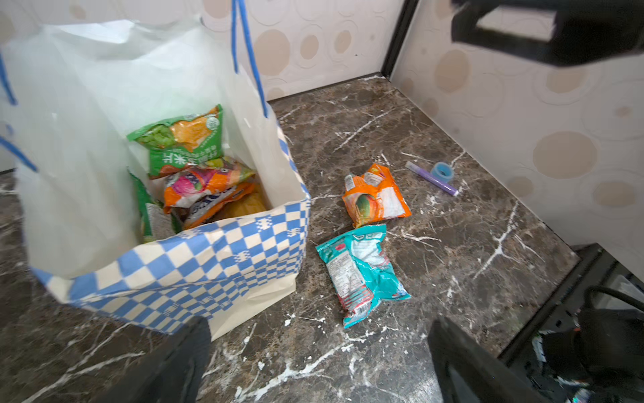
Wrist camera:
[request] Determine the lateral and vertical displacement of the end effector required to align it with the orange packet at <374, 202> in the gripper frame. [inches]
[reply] 4.2 in right, then 4.3 in down
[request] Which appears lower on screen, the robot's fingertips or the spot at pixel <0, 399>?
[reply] the spot at pixel <0, 399>
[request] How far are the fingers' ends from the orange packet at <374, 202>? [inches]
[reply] approx. 14.0 in
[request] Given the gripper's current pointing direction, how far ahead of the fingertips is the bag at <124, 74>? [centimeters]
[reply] approx. 25.3 cm
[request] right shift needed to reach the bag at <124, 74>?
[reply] no
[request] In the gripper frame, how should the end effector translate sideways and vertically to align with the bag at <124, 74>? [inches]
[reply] 9.5 in left, then 3.6 in up
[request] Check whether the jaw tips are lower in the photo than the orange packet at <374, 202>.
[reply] yes
